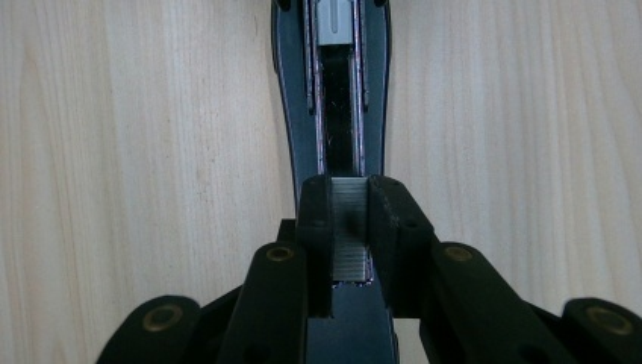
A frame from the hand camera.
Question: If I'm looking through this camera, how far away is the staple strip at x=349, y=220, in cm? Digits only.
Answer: 10.9

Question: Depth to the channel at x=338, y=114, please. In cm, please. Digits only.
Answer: 12.4

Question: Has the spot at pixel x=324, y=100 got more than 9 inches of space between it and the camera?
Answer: No

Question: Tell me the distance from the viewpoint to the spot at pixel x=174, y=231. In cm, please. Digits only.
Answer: 16.4

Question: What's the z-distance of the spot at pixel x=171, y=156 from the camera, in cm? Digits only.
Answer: 16.1

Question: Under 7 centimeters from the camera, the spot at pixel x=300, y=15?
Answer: No

